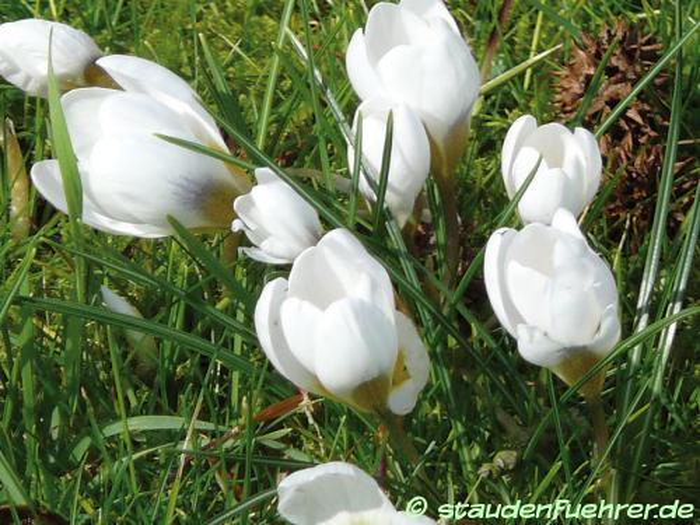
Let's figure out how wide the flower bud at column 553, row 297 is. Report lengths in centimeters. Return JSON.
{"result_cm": 2.5}
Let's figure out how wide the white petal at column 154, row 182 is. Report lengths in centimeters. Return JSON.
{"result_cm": 1.9}
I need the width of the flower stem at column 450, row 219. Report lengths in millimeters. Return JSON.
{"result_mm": 3}
